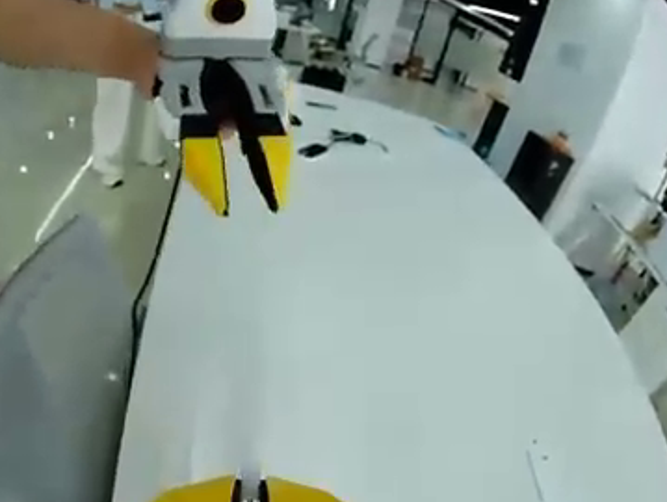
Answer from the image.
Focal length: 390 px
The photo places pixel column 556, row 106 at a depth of 2.67 m.
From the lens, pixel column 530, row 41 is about 2.99 m away.
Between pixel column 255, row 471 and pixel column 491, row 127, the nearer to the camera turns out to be pixel column 255, row 471.
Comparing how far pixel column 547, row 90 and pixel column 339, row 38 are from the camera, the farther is pixel column 339, row 38.
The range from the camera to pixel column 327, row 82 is 4.83 m.
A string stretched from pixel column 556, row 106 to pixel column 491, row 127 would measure 0.86 m.
